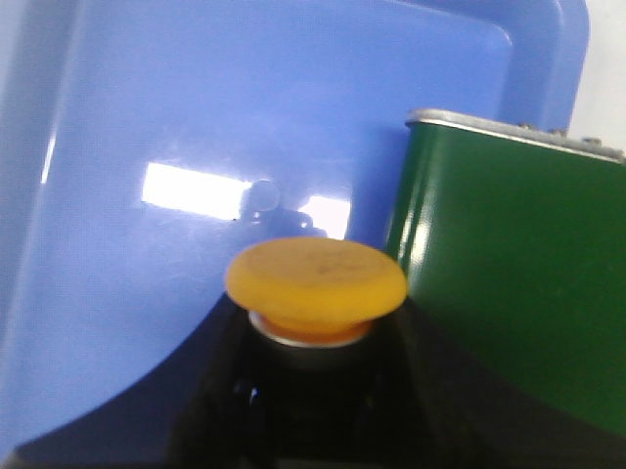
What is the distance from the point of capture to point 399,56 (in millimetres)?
246

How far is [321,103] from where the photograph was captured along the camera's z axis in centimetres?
24.4

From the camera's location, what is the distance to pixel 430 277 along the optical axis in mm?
180

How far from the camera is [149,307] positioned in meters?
0.24

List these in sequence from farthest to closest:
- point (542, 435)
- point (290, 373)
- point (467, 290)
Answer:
point (467, 290) → point (290, 373) → point (542, 435)

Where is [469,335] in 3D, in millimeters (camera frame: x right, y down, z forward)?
(58, 46, 180)

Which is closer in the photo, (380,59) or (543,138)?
(543,138)

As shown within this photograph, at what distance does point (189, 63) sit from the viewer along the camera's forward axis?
24.0cm

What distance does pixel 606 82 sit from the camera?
0.26 meters

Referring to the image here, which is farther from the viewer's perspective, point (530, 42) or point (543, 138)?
point (530, 42)

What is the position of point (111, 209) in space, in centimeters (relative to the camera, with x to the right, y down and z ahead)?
(-9.9, -0.2, 23.7)

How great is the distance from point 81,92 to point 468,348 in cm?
20.9

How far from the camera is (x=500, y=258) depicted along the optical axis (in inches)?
7.11

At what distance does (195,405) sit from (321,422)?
0.04 m

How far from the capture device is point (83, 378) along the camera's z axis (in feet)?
0.77

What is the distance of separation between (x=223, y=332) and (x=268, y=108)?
166 mm

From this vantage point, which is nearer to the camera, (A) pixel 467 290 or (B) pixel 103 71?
(A) pixel 467 290

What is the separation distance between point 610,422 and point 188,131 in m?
0.22

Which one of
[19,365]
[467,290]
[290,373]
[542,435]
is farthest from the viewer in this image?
[19,365]

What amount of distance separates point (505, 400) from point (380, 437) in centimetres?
3.7

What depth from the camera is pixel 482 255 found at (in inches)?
7.09

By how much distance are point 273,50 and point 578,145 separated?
0.15m

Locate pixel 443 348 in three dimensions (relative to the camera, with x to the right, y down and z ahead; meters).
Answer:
(0.024, 0.026, 0.091)
